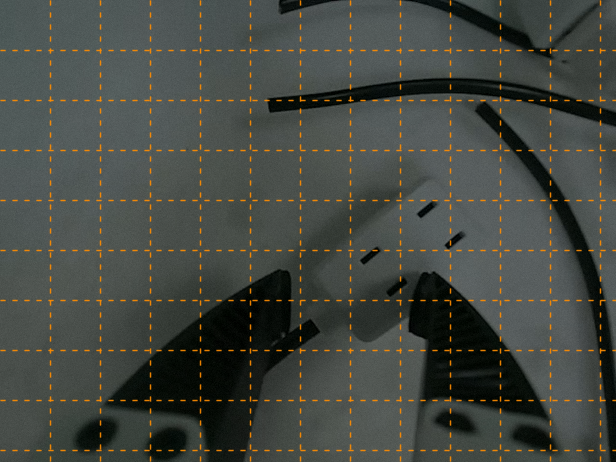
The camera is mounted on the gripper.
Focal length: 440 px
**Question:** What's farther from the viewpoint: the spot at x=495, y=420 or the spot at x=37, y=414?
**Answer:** The spot at x=37, y=414.

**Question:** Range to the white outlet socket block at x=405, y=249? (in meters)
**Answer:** Approx. 0.156 m.

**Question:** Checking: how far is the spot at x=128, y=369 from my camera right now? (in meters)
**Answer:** Approx. 0.172 m.

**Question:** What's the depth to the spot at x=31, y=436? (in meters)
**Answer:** Approx. 0.169 m.

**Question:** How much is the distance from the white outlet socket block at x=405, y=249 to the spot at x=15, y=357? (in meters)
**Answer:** Approx. 0.159 m.

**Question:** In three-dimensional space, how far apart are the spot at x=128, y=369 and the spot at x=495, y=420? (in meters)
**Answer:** Approx. 0.142 m.

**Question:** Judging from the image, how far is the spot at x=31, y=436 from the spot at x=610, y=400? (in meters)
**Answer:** Approx. 0.217 m.

